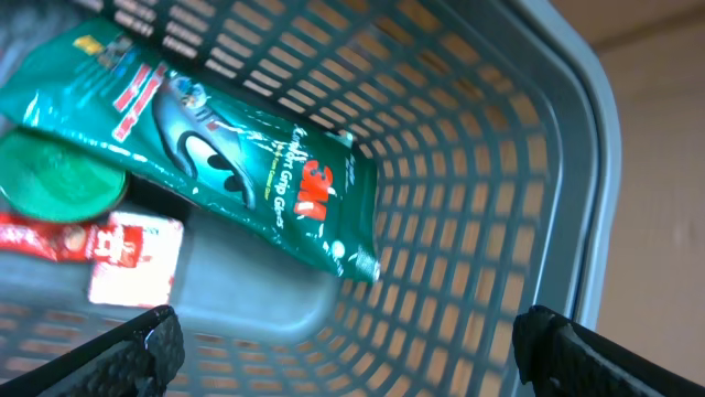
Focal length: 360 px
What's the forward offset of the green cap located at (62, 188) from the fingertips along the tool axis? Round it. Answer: approximately 13cm
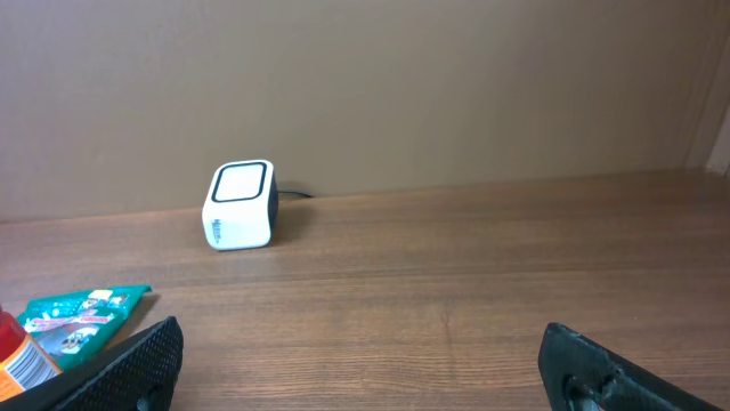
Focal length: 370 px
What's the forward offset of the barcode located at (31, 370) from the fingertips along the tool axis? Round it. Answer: approximately 8cm
